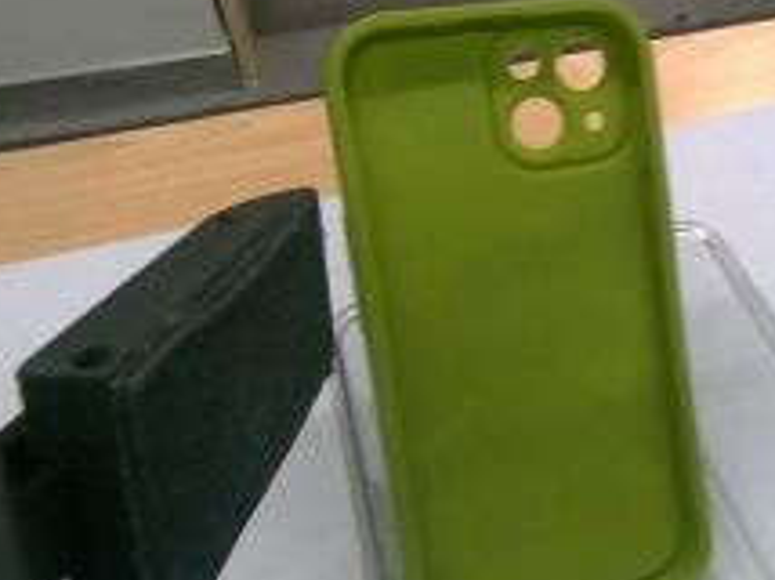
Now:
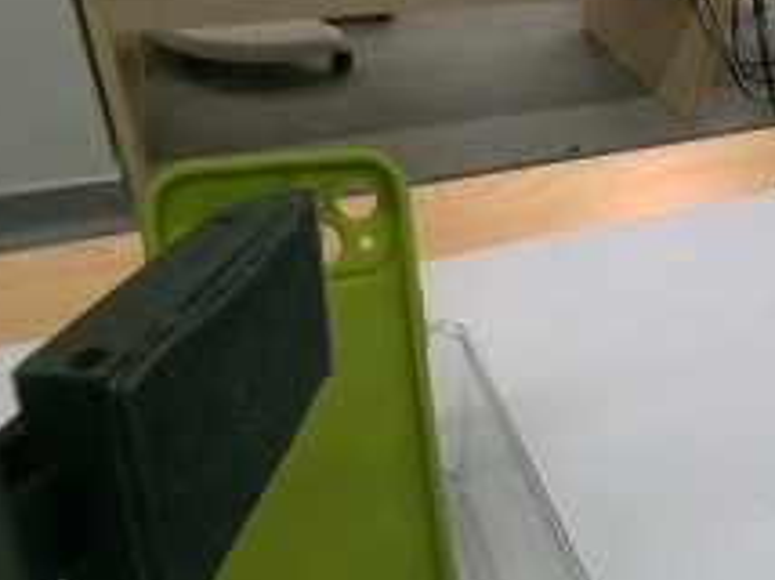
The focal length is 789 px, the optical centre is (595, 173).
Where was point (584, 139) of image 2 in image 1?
[692, 9]
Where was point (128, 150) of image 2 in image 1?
[235, 23]
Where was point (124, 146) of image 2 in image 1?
[231, 19]
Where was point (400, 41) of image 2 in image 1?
out of view
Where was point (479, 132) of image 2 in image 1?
hidden
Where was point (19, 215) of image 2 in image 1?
[137, 89]
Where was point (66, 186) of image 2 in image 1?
[178, 60]
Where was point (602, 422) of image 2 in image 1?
out of view
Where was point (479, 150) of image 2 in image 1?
hidden
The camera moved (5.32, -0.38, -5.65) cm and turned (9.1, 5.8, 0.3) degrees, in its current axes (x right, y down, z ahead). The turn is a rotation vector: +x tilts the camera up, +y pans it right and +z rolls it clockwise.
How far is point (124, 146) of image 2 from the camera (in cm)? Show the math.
In image 1: (231, 19)
Lens distortion: small
Corrected for the turn = (231, 19) rotated by (-9.1, -5.8, -0.3) degrees = (136, 144)
Disparity in x = 136 - 124 = 12 px
Pixels from centre = 136 - 595 = -459 px
Depth = (focal length · move right - pixels from centre · move ahead) / disparity = (789 · 5.32 - (-459) · (-5.65)) / 12 = (4197.48 - 2593.35) / 12 = 1604.13 / 12 = 133.7 cm
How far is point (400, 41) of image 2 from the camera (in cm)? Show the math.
In image 1: out of view, so can't triangulate
Depth by eye ≈ 203.9 cm
